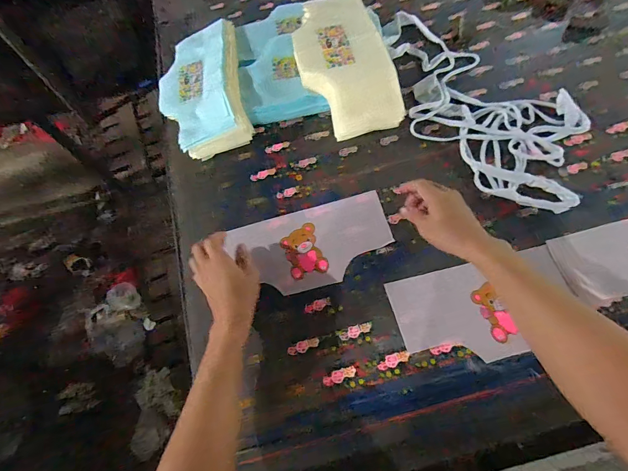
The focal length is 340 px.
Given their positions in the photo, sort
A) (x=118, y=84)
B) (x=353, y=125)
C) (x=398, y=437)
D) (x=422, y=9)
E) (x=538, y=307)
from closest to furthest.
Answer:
(x=538, y=307) → (x=398, y=437) → (x=353, y=125) → (x=422, y=9) → (x=118, y=84)

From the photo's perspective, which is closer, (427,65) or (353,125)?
(353,125)

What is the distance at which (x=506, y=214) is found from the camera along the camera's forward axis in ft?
1.75

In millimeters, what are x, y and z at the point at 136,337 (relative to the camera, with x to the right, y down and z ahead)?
(-747, 430, 1428)

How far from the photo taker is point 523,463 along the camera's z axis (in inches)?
15.37

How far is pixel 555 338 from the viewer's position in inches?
13.95

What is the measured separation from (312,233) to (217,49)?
417 mm

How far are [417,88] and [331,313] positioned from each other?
17.81 inches

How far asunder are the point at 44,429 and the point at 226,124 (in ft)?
4.61

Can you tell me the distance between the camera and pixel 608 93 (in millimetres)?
603

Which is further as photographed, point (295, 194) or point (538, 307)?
point (295, 194)

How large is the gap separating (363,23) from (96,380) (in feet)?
5.07

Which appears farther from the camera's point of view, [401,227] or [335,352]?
[401,227]

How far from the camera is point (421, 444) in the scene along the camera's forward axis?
0.42 metres

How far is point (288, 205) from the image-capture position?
0.58 m

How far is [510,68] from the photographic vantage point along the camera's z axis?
641mm

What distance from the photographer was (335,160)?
603 millimetres

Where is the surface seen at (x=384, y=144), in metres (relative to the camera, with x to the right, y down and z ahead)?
(0.126, -0.163, 0.612)

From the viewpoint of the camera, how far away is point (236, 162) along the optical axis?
0.63 meters

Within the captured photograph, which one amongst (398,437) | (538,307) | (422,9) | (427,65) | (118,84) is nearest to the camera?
(538,307)

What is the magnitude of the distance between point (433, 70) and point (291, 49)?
28.1cm

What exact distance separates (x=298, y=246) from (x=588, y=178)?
0.48 m

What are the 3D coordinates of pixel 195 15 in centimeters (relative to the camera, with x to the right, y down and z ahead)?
(-27.9, -52.0, 80.2)
